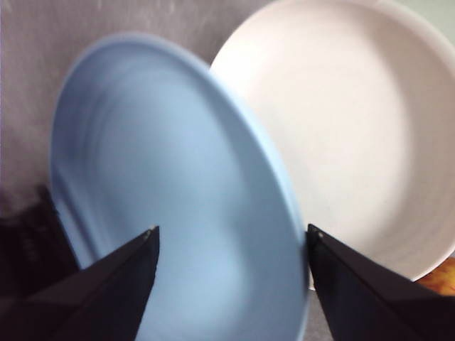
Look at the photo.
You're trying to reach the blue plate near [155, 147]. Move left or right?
left
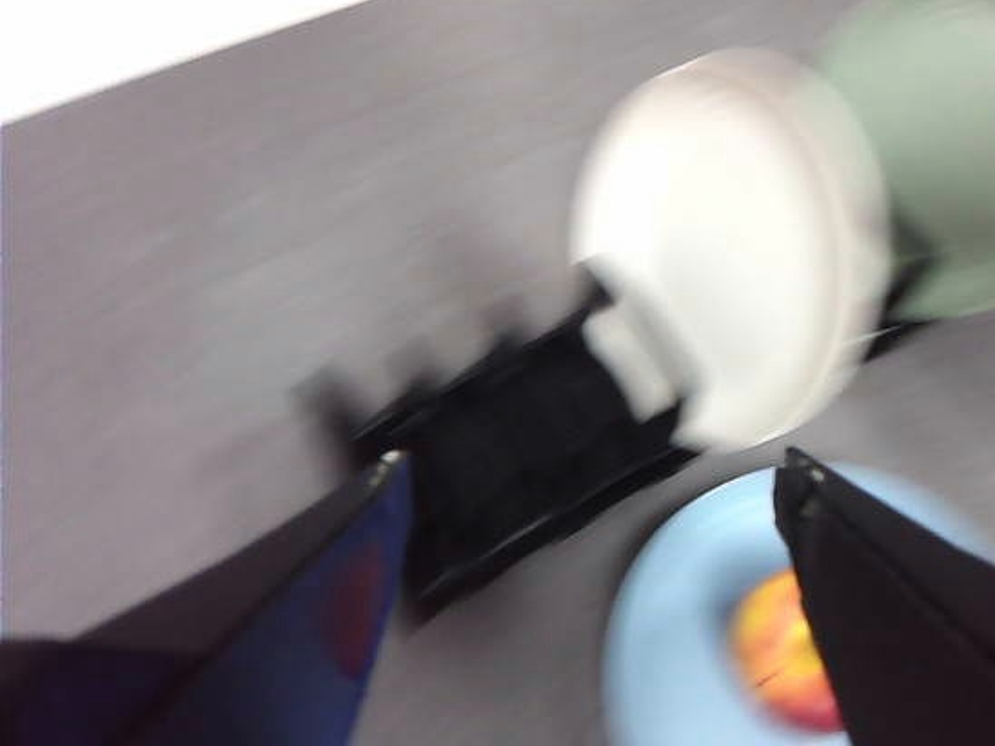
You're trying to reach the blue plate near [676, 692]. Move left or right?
right
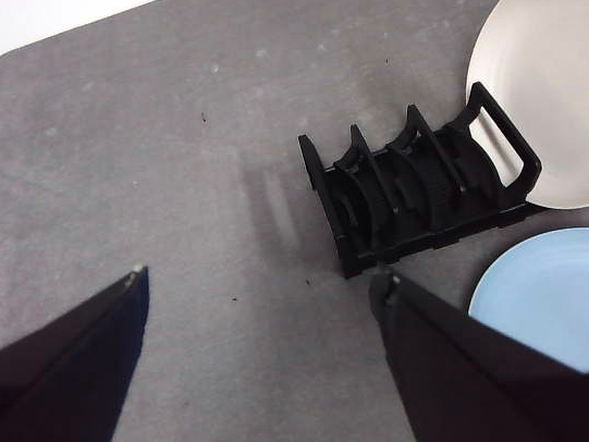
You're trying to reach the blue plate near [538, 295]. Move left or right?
right
